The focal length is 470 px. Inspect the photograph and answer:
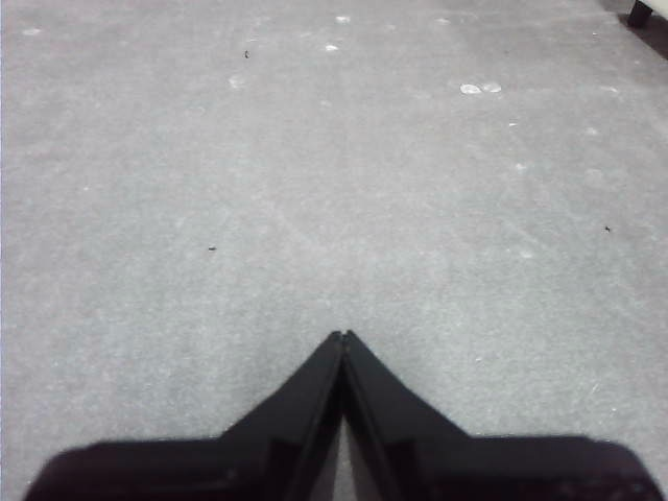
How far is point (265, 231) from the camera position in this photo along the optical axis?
0.263 meters

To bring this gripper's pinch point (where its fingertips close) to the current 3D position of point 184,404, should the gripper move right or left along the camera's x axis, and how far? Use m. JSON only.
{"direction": "left", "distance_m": 0.064}

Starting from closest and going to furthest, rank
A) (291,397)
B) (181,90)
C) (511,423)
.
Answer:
(291,397)
(511,423)
(181,90)

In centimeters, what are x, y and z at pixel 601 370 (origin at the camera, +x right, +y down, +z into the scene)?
(11.2, 5.1, 20.5)

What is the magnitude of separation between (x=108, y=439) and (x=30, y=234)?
0.137 metres

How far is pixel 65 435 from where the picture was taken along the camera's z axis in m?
0.182

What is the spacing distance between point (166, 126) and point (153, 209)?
90 millimetres

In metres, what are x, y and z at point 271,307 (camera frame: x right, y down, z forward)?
(-0.033, 0.027, 0.226)

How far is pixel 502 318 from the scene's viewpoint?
0.733ft

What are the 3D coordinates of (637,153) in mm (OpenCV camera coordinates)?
(198, -65, 319)

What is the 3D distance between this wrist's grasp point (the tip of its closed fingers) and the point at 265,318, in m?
0.105

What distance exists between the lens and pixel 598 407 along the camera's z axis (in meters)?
0.193

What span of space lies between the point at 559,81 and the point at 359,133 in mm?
183

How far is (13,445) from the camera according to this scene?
0.178 meters

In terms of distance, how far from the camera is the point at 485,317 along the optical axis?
224 millimetres

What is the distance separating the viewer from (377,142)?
1.070 ft

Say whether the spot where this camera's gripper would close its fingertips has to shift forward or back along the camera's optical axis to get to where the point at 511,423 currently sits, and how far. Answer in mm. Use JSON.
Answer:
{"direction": "forward", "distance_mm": 64}

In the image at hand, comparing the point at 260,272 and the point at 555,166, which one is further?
the point at 555,166

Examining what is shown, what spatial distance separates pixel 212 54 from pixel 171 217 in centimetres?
21.5

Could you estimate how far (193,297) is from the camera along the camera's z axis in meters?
0.229

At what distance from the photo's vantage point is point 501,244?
0.847ft

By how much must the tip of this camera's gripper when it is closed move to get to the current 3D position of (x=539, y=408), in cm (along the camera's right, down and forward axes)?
(7.8, 3.4, 6.9)

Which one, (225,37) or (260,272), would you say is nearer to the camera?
(260,272)

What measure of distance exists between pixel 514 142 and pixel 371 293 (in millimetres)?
171

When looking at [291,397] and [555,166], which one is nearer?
[291,397]

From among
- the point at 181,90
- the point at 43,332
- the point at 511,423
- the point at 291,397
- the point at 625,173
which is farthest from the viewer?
the point at 181,90

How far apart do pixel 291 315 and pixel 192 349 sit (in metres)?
0.046
